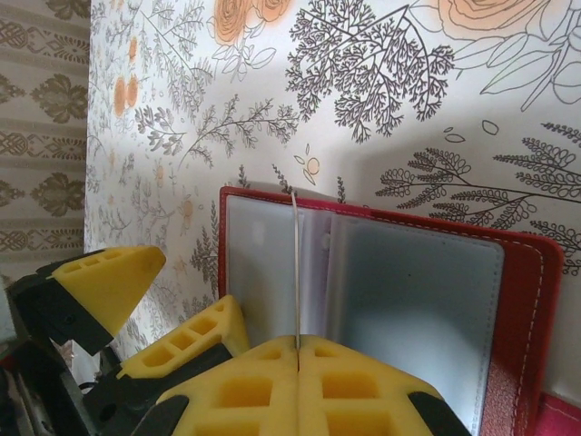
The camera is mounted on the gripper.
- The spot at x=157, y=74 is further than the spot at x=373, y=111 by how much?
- roughly 155 millimetres
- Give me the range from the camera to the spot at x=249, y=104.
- roughly 190 millimetres
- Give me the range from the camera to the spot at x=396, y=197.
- roughly 124 millimetres
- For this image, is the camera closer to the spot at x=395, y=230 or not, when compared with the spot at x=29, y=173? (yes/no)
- yes
